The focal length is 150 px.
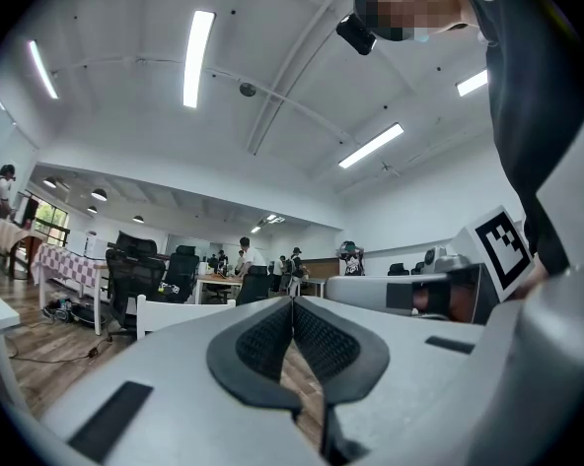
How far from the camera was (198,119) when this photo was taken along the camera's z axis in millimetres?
2179

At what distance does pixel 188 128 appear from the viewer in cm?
229.5

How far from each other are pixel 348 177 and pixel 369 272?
237.2cm

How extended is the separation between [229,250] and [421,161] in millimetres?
5986

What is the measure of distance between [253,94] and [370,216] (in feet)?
10.969

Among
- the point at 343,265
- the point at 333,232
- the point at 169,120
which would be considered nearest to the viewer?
the point at 169,120

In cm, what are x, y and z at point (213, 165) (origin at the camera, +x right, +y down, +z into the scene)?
(-152.7, -131.5, 251.9)

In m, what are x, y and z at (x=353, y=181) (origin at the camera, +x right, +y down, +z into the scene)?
(1.608, -1.328, 3.566)

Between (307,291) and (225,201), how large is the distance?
162.34 inches

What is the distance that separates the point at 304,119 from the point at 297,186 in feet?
4.936

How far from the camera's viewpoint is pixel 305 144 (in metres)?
2.742

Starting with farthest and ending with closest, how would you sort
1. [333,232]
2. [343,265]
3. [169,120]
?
[333,232]
[343,265]
[169,120]

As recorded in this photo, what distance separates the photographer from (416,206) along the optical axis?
2415mm

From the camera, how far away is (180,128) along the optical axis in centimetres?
219.8

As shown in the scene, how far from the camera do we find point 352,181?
140.53 inches

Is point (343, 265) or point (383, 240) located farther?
point (343, 265)

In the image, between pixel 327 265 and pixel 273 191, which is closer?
pixel 273 191

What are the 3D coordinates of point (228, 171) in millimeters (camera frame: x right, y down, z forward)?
(-1254, -1199, 2648)

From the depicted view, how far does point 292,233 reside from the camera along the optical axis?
5606mm

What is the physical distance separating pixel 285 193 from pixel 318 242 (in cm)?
229.4

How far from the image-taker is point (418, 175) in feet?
7.797

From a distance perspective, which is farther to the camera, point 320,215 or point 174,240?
point 174,240

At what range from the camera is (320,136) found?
250.4 centimetres
